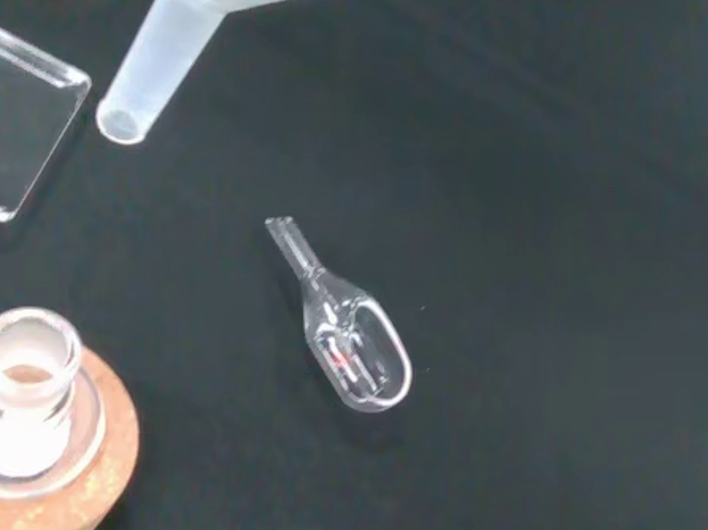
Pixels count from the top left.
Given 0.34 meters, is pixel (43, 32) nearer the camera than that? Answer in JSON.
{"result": false}
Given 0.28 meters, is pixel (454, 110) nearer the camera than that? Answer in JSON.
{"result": false}
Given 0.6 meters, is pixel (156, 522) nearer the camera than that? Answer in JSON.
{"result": true}
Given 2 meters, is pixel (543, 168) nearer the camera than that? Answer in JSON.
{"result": true}
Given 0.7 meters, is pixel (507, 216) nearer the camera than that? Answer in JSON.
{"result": true}
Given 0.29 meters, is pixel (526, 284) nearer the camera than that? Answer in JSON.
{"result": false}
